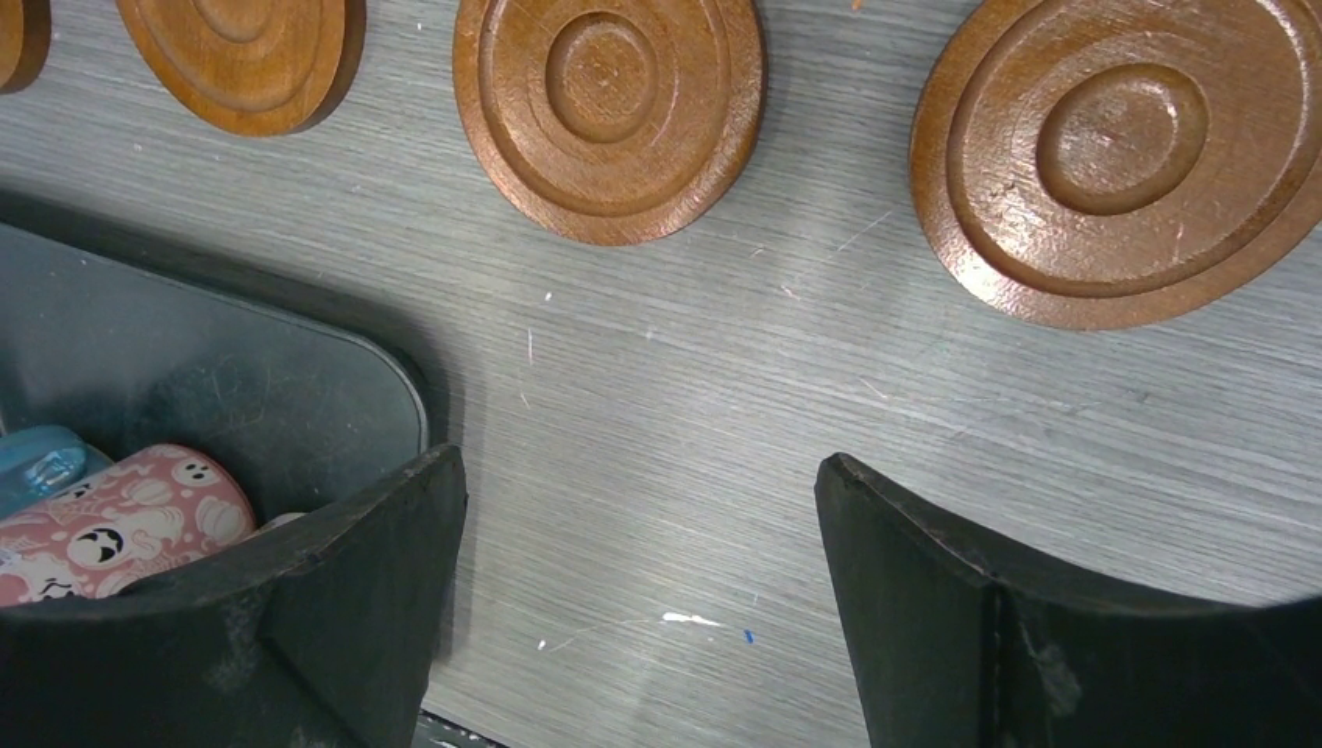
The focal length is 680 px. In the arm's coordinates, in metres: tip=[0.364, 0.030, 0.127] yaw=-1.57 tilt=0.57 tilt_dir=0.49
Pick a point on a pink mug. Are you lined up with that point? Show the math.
Pink mug: at (158, 510)
Spot straight below the gripper: (732, 322)
Offset right in the picture ≈ -0.279 m
Offset up in the picture ≈ -0.112 m
Picture right, in the arm's axes = (cos(yaw), sin(yaw)) = (cos(-1.57), sin(-1.57)) = (0.001, -1.000)
Picture up, in the arm's axes = (-sin(yaw), cos(yaw)) = (1.000, 0.001)
Move = offset right × picture right + offset up × picture up = -0.279 × (0.001, -1.000) + (-0.112) × (1.000, 0.001) = (-0.112, 0.279) m
Goal = tip + move = (0.364, 0.030) + (-0.112, 0.279) = (0.252, 0.309) m
Distance to move = √((-0.112)² + 0.279²) = 0.301 m
Lined up (within 0.02 m)? 0.301 ≥ 0.02, so no
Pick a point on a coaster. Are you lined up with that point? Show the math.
Coaster: at (608, 86)
Spot straight below the gripper: (732, 322)
Offset right in the picture ≈ -0.044 m
Offset up in the picture ≈ 0.081 m
Picture right, in the arm's axes = (cos(yaw), sin(yaw)) = (cos(-1.57), sin(-1.57)) = (0.001, -1.000)
Picture up, in the arm's axes = (-sin(yaw), cos(yaw)) = (1.000, 0.001)
Move = offset right × picture right + offset up × picture up = -0.044 × (0.001, -1.000) + 0.081 × (1.000, 0.001) = (0.081, 0.044) m
Goal = tip + move = (0.364, 0.030) + (0.081, 0.044) = (0.445, 0.074) m
Distance to move = √(0.081² + 0.044²) = 0.092 m
Lined up (within 0.02 m)? 0.092 ≥ 0.02, so no
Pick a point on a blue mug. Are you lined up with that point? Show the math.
Blue mug: at (47, 460)
Spot straight below the gripper: (732, 322)
Offset right in the picture ≈ -0.348 m
Offset up in the picture ≈ -0.095 m
Picture right, in the arm's axes = (cos(yaw), sin(yaw)) = (cos(-1.57), sin(-1.57)) = (0.001, -1.000)
Picture up, in the arm's axes = (-sin(yaw), cos(yaw)) = (1.000, 0.001)
Move = offset right × picture right + offset up × picture up = -0.348 × (0.001, -1.000) + (-0.095) × (1.000, 0.001) = (-0.095, 0.348) m
Goal = tip + move = (0.364, 0.030) + (-0.095, 0.348) = (0.269, 0.378) m
Distance to move = √((-0.095)² + 0.348²) = 0.361 m
Lined up (within 0.02 m)? 0.361 ≥ 0.02, so no
